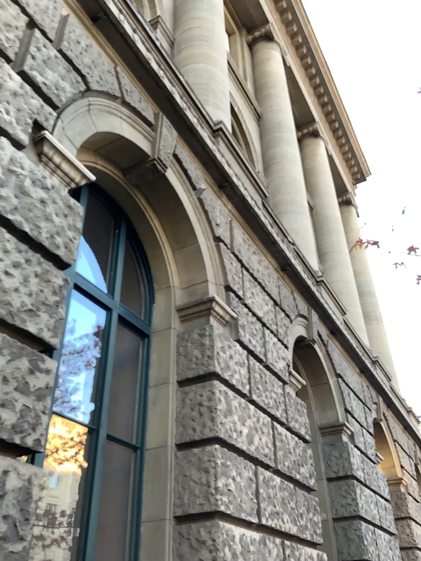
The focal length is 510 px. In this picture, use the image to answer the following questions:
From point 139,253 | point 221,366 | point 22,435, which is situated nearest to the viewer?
point 22,435

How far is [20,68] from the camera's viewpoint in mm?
2993

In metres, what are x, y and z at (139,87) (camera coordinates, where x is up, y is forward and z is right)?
(1.66, 4.39, -0.61)

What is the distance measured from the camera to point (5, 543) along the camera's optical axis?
202 centimetres

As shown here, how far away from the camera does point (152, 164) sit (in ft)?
14.8

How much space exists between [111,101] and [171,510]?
10.1 ft

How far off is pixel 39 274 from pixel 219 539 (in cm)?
234

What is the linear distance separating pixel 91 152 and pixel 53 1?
108cm

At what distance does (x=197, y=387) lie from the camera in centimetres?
411

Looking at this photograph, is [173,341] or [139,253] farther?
[139,253]

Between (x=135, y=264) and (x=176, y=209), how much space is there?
64 cm

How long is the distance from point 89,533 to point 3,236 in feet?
6.39

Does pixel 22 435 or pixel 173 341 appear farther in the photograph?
pixel 173 341

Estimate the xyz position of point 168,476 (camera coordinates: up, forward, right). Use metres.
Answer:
(-1.45, 3.82, -0.31)

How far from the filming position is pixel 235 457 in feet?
13.5

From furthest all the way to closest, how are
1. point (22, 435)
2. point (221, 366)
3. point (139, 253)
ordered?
point (139, 253), point (221, 366), point (22, 435)

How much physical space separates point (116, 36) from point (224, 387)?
3011 millimetres

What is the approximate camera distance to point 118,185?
14.7 ft

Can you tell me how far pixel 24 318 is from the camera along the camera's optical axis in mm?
2429

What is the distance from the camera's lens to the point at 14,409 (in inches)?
87.7

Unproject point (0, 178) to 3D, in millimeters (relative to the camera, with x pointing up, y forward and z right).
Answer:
(505, 2540, -1041)

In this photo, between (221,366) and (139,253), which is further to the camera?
(139,253)

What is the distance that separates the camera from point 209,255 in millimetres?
4906
